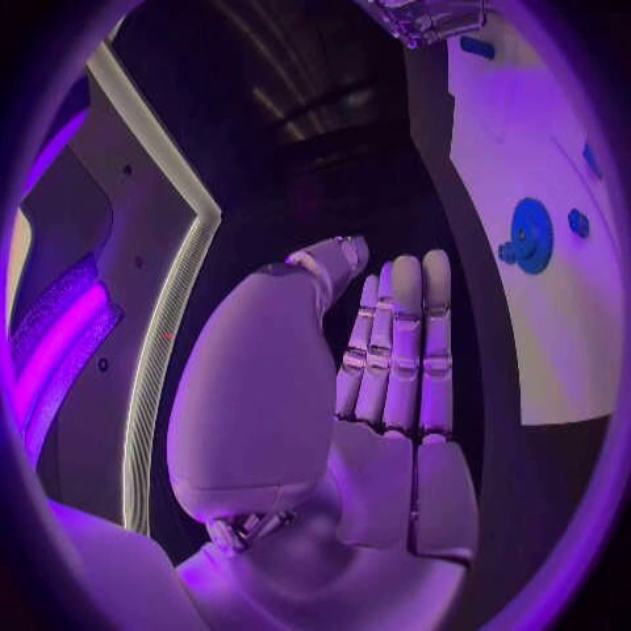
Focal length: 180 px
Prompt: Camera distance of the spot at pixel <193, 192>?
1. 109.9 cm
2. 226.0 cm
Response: 1

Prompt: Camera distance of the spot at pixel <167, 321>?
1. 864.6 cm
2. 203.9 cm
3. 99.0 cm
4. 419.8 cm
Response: 3

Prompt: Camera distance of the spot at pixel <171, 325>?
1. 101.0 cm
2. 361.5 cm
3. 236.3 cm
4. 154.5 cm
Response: 1

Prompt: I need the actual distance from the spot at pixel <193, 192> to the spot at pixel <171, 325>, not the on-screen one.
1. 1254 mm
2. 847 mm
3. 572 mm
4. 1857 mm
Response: 2

